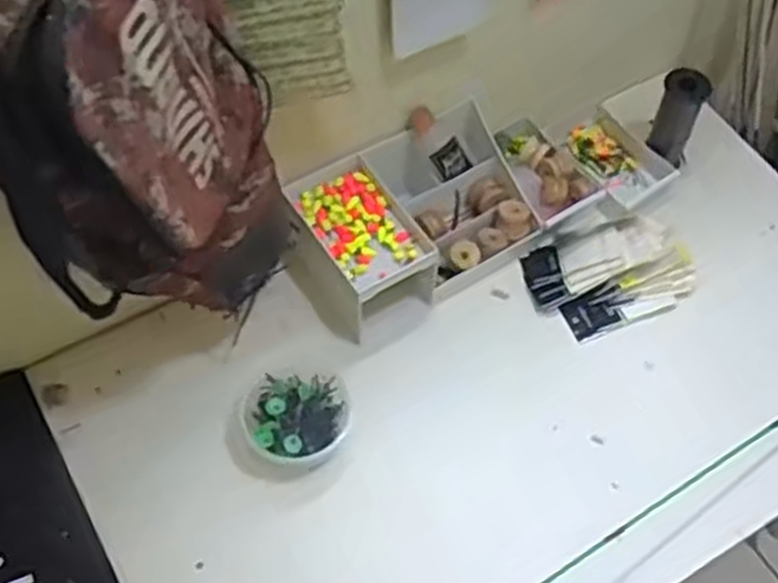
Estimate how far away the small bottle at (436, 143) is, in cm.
92.3
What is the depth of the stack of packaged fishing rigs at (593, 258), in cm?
92.6
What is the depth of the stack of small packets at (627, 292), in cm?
92.1
